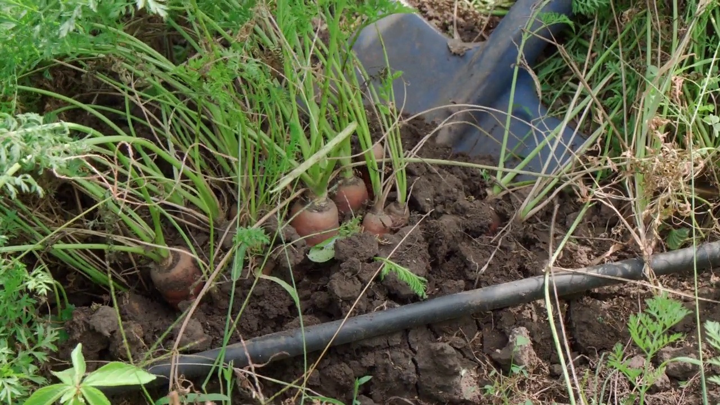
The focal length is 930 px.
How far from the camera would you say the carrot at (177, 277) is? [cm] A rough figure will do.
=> The distance from the camera to the carrot at (177, 277) is 73 cm.
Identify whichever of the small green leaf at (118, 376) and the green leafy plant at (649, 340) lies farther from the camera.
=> Between the small green leaf at (118, 376) and the green leafy plant at (649, 340), the one lying at greater depth is the green leafy plant.
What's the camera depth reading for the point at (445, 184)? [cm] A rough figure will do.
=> The range from the camera to the point at (445, 184) is 81 cm.
